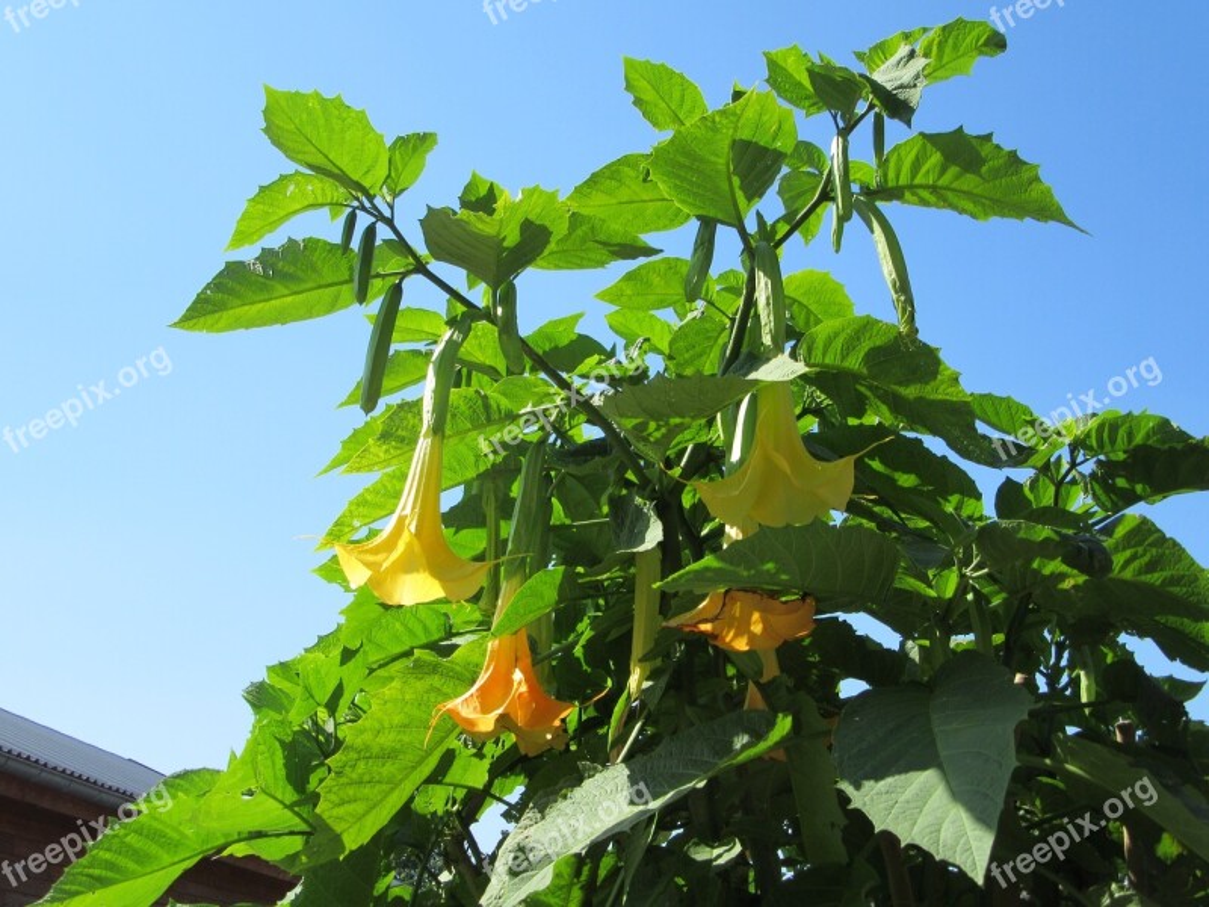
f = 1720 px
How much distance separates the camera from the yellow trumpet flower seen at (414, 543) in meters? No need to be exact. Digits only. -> 1.5
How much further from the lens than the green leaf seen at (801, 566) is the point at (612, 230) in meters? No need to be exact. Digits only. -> 0.3
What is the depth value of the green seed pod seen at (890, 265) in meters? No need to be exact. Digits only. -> 1.5
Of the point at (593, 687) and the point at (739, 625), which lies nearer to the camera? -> point at (739, 625)
